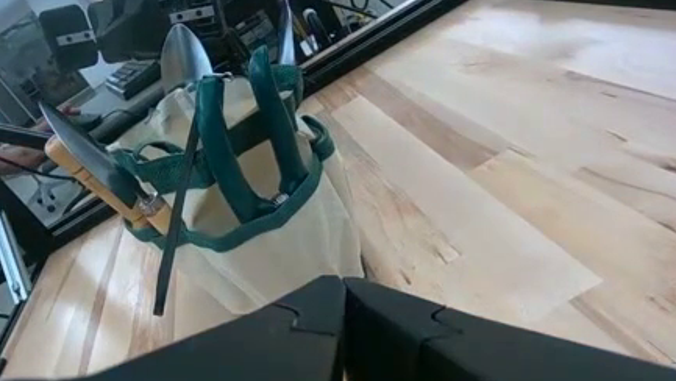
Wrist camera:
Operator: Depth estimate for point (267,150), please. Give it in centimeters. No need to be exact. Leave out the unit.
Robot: 24
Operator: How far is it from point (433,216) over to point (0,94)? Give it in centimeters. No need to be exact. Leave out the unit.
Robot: 451
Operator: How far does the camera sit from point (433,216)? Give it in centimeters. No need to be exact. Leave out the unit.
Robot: 37
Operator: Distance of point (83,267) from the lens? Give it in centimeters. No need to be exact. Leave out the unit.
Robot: 60
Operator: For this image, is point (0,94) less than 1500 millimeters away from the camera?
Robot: No.
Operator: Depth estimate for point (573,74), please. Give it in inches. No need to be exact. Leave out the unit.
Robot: 17
